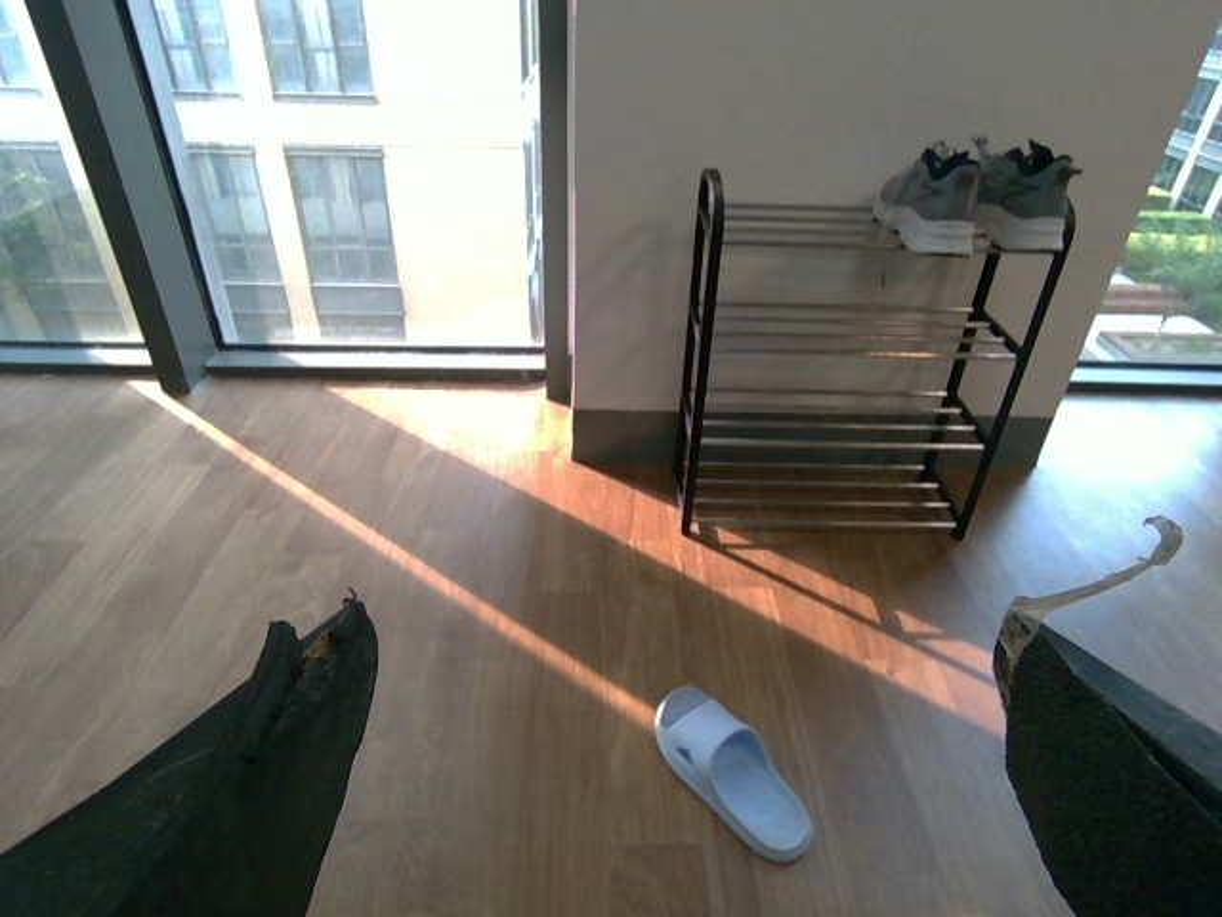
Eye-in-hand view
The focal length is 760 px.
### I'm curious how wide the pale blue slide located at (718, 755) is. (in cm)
Approximately 8.5 cm.

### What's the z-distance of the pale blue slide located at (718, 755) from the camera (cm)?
That's 81.6 cm.

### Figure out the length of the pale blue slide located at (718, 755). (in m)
About 0.208 m, I think.

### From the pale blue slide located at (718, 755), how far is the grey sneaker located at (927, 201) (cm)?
Estimated: 69.9 cm.

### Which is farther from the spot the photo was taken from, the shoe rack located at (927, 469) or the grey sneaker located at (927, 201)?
Farther: the shoe rack

